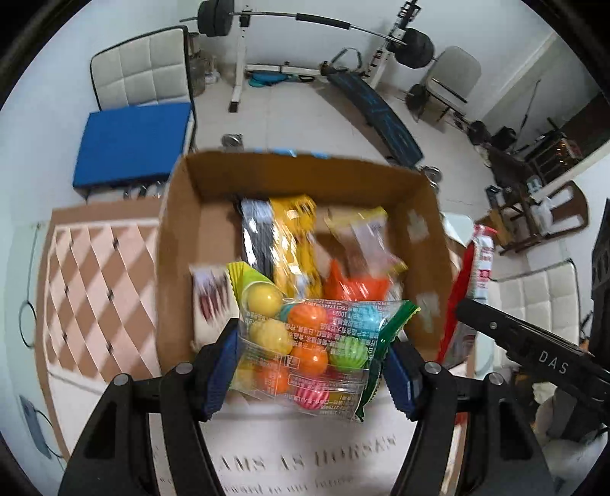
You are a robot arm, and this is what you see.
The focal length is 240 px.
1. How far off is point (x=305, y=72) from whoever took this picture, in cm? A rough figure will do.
139 centimeters
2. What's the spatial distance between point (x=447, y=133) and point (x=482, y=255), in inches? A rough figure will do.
93 inches
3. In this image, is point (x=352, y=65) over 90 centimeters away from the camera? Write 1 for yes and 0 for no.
1
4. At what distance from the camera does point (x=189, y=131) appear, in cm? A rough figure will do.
69 centimeters
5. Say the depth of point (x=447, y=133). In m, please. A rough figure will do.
1.75 meters
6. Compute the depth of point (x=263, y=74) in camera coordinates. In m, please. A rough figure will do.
1.37 meters
